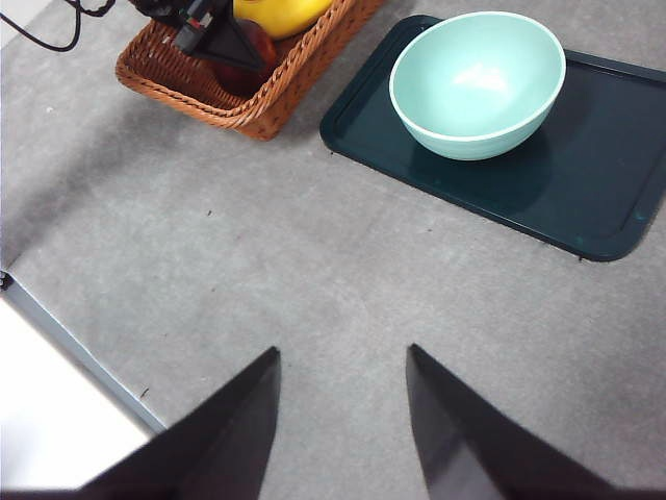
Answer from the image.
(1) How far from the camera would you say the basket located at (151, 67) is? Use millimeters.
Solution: 473 mm, roughly.
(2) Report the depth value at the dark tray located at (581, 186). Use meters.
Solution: That's 0.334 m.
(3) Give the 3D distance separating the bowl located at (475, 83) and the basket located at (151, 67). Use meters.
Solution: Somewhere around 0.316 m.
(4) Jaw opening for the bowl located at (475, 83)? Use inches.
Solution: 4.7 in
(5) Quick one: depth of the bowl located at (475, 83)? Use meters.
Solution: About 0.386 m.
